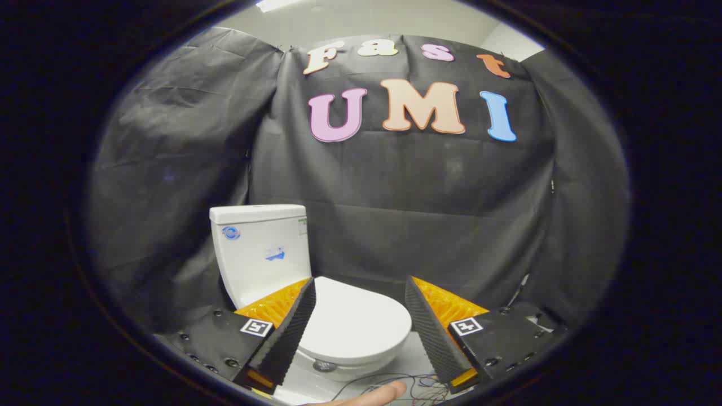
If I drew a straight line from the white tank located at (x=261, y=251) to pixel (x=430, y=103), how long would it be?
90.4 centimeters

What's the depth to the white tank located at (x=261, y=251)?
49.5 centimeters

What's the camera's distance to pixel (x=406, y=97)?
64.2 centimeters

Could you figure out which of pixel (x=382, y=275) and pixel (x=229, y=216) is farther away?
pixel (x=382, y=275)

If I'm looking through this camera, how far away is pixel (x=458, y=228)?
72.1 centimeters

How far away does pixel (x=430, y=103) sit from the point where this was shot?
62.6 centimeters

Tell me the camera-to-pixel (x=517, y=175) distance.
62.6 centimeters

